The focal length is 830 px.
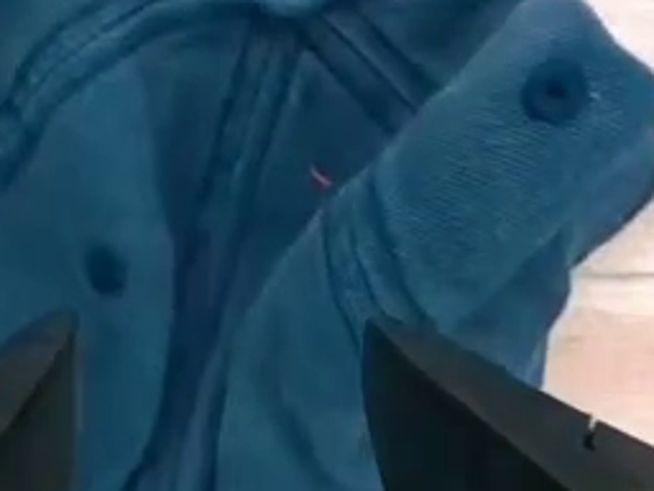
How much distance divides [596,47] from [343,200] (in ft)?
0.16

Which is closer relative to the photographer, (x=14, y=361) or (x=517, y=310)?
(x=14, y=361)

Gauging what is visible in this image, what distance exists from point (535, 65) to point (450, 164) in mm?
22

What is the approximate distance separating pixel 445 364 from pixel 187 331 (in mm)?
94

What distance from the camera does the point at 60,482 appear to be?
0.306 ft

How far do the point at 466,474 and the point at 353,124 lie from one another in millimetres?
97

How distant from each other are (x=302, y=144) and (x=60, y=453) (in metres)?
0.09

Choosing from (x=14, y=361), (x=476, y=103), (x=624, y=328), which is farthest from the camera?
(x=624, y=328)

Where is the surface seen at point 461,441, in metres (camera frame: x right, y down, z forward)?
(0.012, 0.019, 0.085)

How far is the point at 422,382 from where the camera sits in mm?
91

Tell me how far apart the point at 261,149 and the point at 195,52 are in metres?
0.02

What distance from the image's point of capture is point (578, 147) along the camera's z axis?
0.15 meters

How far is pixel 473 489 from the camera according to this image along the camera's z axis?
0.272ft

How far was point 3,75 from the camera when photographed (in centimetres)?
16.1

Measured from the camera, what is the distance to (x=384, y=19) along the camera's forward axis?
0.17 meters

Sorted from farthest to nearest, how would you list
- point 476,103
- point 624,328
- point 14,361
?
point 624,328, point 476,103, point 14,361

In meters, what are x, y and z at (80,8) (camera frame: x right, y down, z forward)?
(-0.049, -0.047, 0.158)

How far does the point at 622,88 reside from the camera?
0.500 feet

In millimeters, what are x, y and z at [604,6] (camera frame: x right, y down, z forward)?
(55, -49, 183)

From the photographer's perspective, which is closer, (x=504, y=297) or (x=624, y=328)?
(x=504, y=297)

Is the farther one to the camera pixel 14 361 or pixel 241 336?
pixel 241 336

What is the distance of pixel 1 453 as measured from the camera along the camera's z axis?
6.8 centimetres

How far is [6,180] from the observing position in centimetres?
16.7
